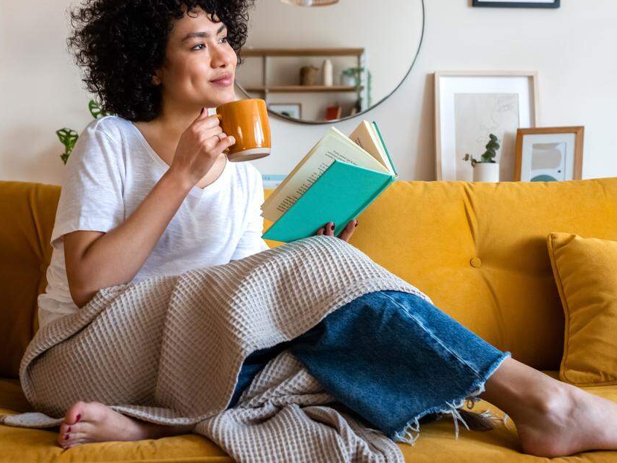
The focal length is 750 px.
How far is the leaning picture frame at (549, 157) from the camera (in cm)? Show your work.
Opposite edges: (515, 153), (583, 153)
Real size ~ 21.4 cm
Size in the image = 583 - 515 = 68 px
Depth = focal length * real size / size in the image = 750 * 21.4 / 68 = 236.0 cm
